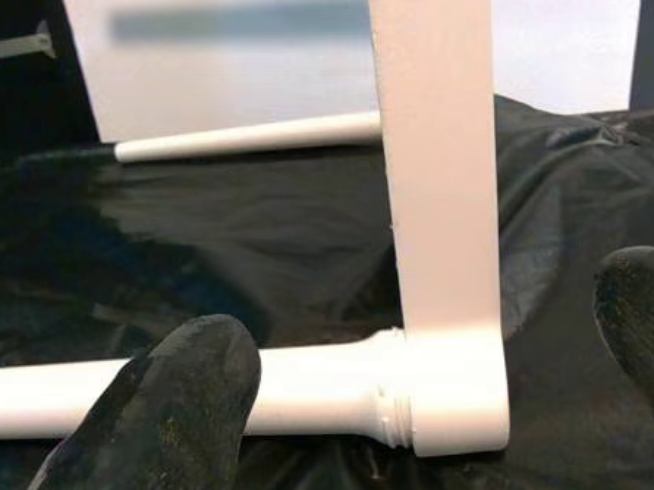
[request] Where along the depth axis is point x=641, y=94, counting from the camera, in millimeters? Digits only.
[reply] 792
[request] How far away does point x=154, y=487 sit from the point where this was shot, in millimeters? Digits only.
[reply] 63
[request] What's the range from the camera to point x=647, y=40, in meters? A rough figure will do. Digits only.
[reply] 0.77
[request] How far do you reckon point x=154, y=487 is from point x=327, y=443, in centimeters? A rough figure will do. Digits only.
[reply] 18
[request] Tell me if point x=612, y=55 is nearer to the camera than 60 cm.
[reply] No.
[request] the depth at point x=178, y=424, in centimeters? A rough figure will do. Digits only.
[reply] 7
